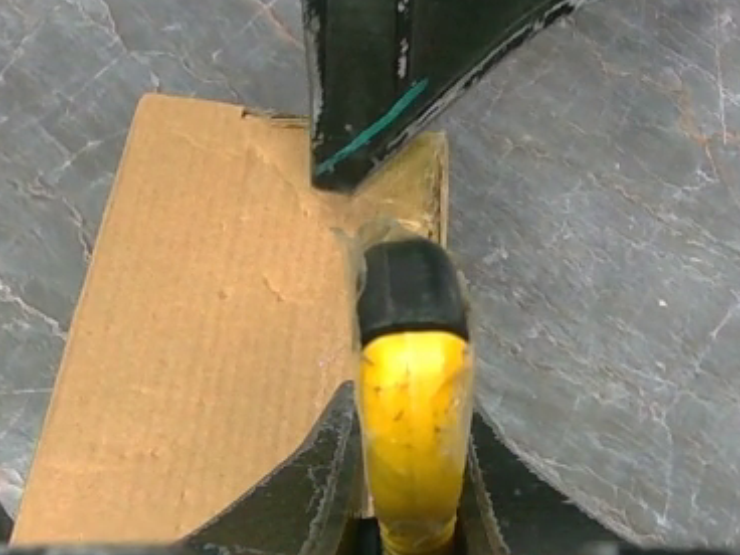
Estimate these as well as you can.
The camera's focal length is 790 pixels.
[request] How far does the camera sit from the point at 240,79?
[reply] 0.31 m
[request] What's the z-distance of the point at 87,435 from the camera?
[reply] 0.19 m
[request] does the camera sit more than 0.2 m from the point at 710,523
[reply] Yes
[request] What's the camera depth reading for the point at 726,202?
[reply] 0.32 m
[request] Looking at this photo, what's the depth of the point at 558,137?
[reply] 0.32 m
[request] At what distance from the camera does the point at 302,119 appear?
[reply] 0.24 m
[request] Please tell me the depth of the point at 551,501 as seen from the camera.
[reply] 0.09 m
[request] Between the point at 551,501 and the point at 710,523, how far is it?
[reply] 0.20 m
